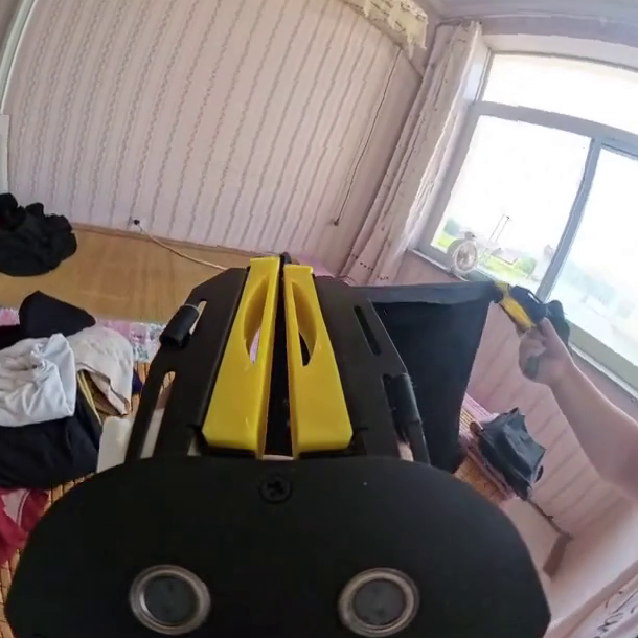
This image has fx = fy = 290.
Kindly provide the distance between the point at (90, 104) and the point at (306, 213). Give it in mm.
1837 mm

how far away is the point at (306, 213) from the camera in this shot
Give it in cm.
234.5 cm

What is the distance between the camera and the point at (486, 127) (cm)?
196.7 cm

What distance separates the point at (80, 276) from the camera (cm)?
116.4 cm

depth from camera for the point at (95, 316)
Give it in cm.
103.0 cm

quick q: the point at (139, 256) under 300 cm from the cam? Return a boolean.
true

